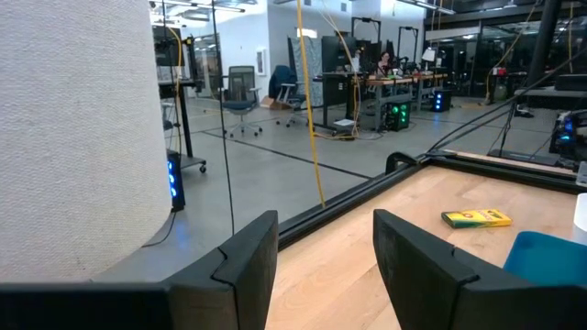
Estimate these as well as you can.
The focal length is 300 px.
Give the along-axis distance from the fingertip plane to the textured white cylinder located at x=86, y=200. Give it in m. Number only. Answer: 0.022
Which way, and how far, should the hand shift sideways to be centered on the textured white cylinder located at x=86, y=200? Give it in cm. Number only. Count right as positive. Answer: -10.4
